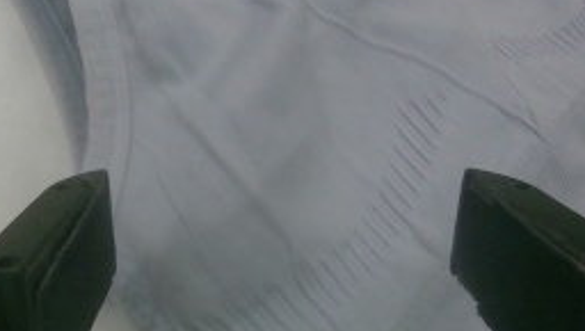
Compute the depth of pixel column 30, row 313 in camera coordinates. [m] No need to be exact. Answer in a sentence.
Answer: From where the picture was taken, pixel column 30, row 313 is about 0.06 meters away.
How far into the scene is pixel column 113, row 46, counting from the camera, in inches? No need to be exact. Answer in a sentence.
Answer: In camera coordinates, pixel column 113, row 46 has a depth of 6 inches.
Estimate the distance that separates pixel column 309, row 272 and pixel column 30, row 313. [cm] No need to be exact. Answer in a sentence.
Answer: The distance separating pixel column 309, row 272 and pixel column 30, row 313 is roughly 11 centimeters.
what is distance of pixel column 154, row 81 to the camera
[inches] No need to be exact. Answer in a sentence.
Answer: Pixel column 154, row 81 lies at roughly 6 inches from the camera.
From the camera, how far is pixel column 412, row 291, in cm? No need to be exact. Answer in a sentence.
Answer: The camera is separated from pixel column 412, row 291 by 18 centimeters.
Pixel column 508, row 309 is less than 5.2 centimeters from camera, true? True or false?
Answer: false
